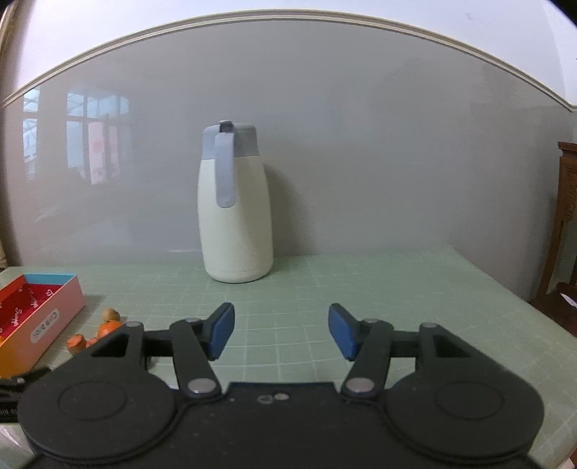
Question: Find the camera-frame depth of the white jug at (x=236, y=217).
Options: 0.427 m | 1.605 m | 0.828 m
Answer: 0.427 m

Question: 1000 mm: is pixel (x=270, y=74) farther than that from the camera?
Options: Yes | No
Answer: No

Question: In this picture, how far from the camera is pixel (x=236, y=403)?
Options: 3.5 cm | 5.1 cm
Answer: 5.1 cm

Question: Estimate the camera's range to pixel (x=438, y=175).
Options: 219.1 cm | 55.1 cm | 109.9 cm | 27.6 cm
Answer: 55.1 cm

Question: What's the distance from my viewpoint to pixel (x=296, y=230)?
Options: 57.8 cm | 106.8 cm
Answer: 57.8 cm

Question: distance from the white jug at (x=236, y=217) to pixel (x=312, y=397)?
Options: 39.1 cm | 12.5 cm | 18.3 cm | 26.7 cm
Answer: 39.1 cm

